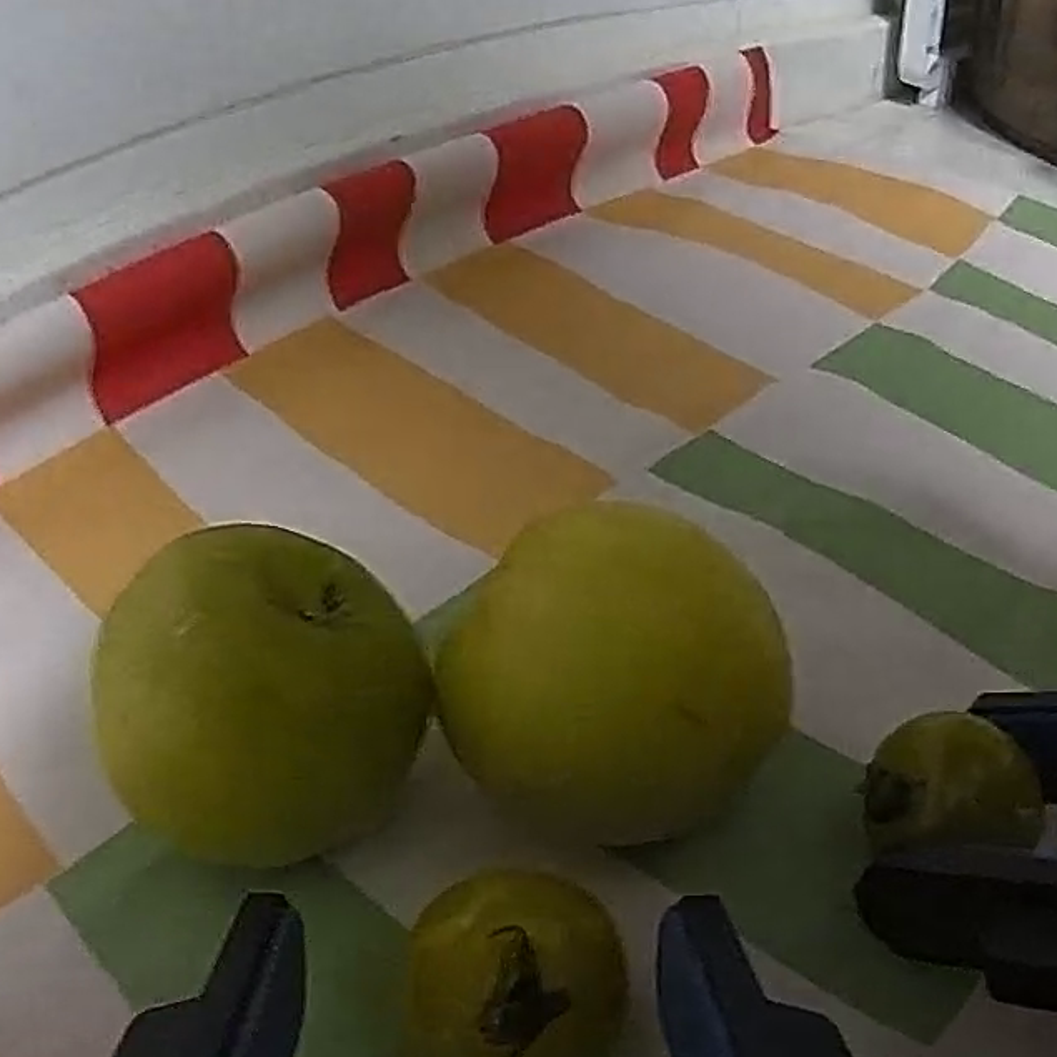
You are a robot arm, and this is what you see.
Q: distance camera the larger yellow-green fruit near [616, 668]
[millimetres] A rough figure will do. Return JSON.
A: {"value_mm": 128}
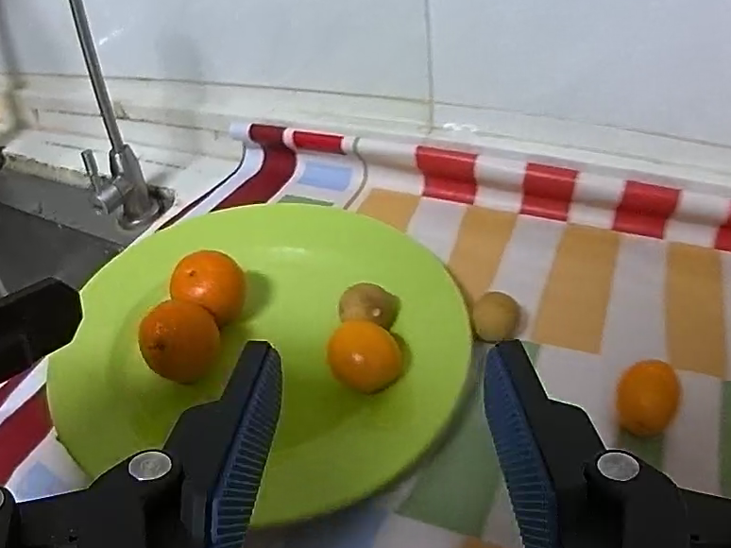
Q: distance camera the green plate near [339, 442]
[millimetres] A rough figure will do. Return JSON.
A: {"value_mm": 240}
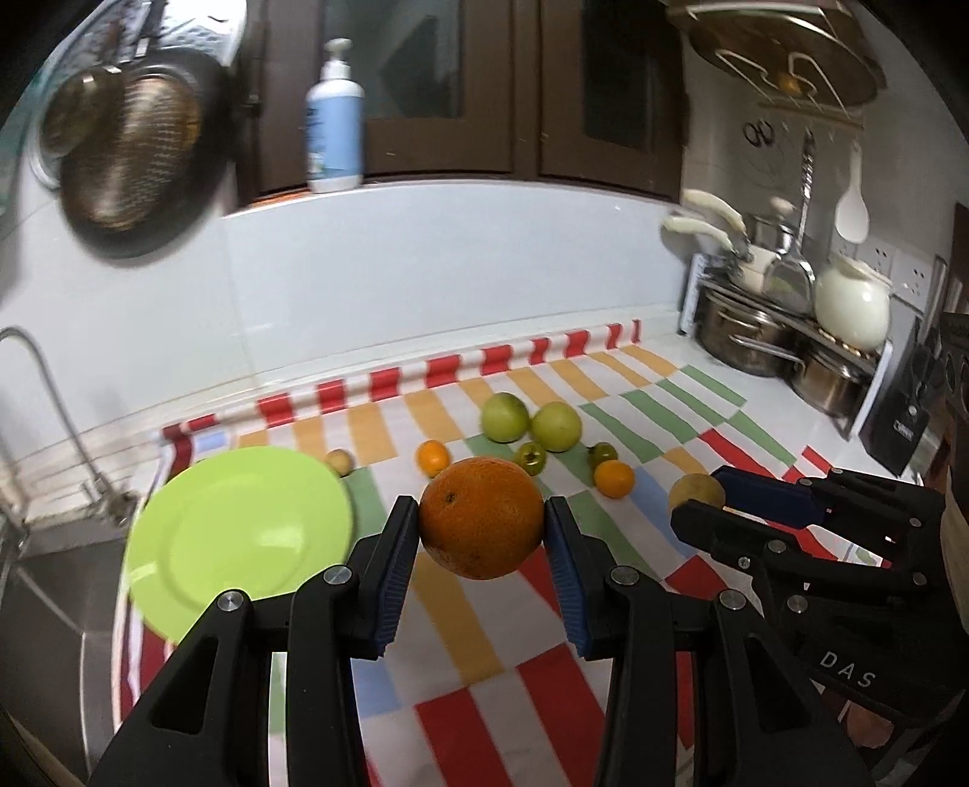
Q: distance camera the green plate near [257, 520]
[millimetres] A rough figure will do. Return JSON.
A: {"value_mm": 275}
